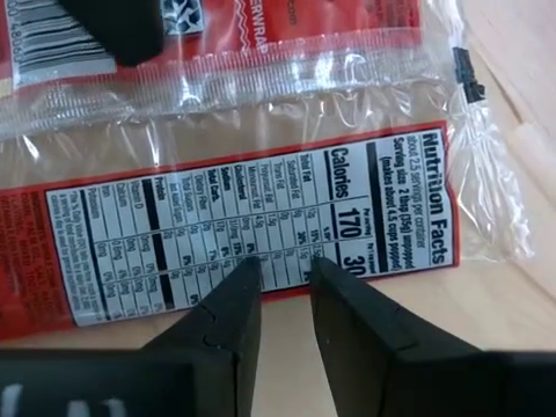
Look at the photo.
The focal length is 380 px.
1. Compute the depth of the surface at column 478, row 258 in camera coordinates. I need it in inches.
The surface at column 478, row 258 sits about 4.5 in away.
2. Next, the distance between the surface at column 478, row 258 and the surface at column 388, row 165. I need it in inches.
That's roughly 1.6 in.
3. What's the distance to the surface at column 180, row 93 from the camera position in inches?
Roughly 4.0 in from the viewpoint.
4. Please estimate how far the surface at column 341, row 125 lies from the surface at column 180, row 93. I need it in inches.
Somewhere around 1.8 in.
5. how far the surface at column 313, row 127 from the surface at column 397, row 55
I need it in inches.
My estimate is 1.2 in.
